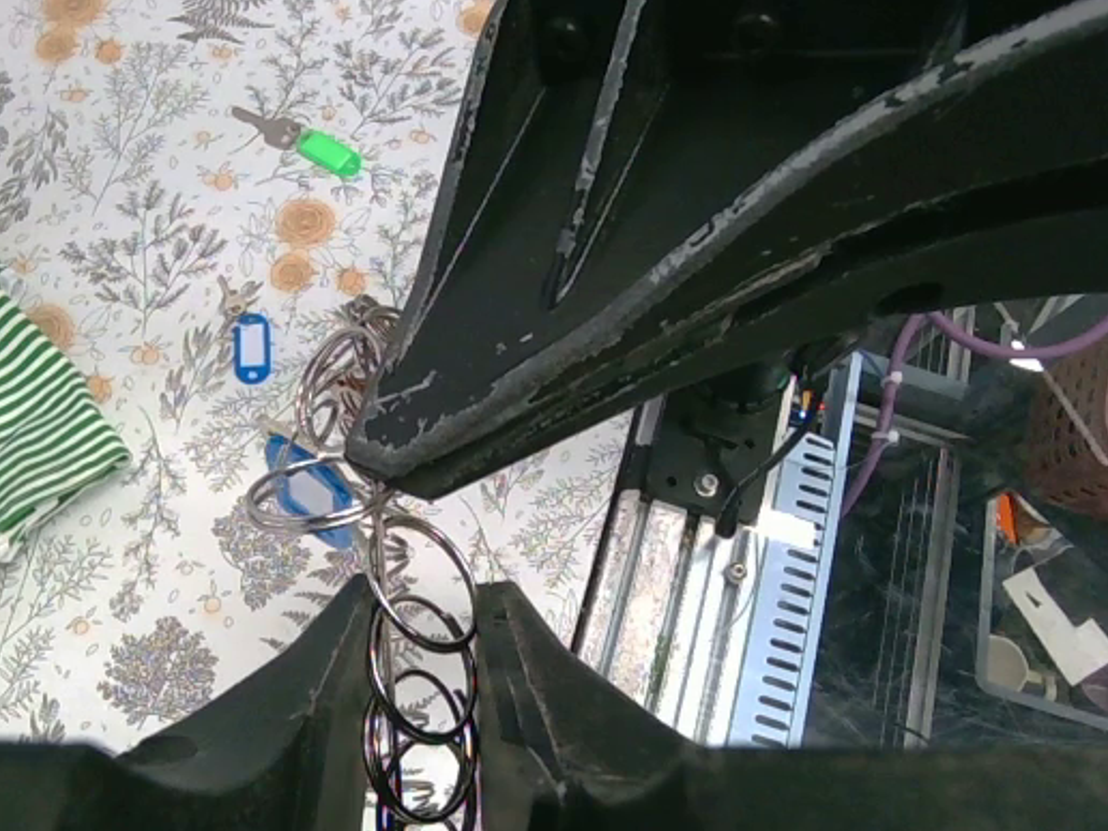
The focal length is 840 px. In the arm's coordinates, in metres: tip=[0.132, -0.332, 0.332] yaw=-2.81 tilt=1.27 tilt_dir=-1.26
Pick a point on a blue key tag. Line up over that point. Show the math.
Blue key tag: pixel (254, 329)
Going straight down, the gripper lands at: (392, 756)
Offset right in the picture ≈ -0.094 m
Offset up in the picture ≈ 0.256 m
Picture right, in the arm's axes = (cos(yaw), sin(yaw)) = (cos(-2.81), sin(-2.81)) = (-0.946, -0.326)
Picture up, in the arm's axes = (-sin(yaw), cos(yaw)) = (0.326, -0.946)
Move = offset right × picture right + offset up × picture up = -0.094 × (-0.946, -0.326) + 0.256 × (0.326, -0.946) = (0.172, -0.212) m
Target = tip + move = (0.132, -0.332) + (0.172, -0.212) = (0.304, -0.544) m
Length of the move = √(0.172² + (-0.212)²) = 0.273 m
Lined up before the move (within 0.02 m)? 0.273 ≥ 0.02, so no
